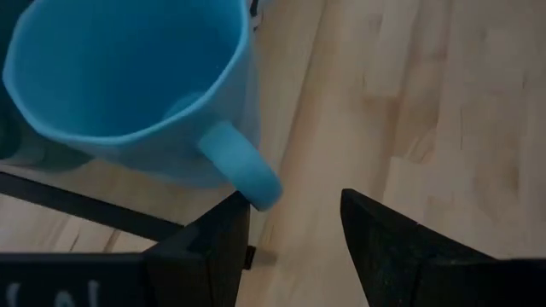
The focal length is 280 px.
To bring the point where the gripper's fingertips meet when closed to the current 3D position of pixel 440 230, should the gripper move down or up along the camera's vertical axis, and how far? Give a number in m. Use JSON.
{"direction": "down", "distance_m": 0.060}

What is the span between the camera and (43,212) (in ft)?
1.045

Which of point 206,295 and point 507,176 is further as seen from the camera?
point 507,176

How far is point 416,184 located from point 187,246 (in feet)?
1.001

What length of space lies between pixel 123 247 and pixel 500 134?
453mm

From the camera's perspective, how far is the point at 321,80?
362 millimetres

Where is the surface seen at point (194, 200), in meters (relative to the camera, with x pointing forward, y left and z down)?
(0.172, 0.050, 0.028)

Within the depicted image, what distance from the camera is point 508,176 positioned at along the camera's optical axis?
307mm

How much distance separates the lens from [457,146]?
0.322 m

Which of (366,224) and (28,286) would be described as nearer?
(28,286)

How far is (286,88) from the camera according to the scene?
14.15 inches

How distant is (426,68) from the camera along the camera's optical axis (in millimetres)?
361

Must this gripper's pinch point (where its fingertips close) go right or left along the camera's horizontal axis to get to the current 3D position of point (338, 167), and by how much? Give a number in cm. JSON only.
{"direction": "right", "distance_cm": 6.3}

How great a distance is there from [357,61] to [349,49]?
2.2cm

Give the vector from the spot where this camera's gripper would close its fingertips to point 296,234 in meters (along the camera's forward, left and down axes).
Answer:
(0.187, -0.013, 0.064)

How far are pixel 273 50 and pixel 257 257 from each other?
0.269 metres

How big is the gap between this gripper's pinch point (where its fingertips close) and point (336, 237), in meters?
0.204

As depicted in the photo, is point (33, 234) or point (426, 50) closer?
point (33, 234)

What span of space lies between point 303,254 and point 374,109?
19.4 cm

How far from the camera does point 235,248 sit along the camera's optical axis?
0.080m

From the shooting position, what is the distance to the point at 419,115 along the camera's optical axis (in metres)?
0.338

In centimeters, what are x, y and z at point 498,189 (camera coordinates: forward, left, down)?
(30.3, -24.8, 3.7)

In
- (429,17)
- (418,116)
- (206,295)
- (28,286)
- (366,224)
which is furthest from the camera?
(429,17)

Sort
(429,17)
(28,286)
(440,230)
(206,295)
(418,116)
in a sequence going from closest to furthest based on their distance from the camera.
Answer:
(28,286), (206,295), (440,230), (418,116), (429,17)

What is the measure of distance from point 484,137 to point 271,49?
0.288 meters

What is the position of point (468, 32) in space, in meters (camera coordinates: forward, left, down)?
(0.378, -0.268, -0.171)

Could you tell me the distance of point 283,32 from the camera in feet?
1.284
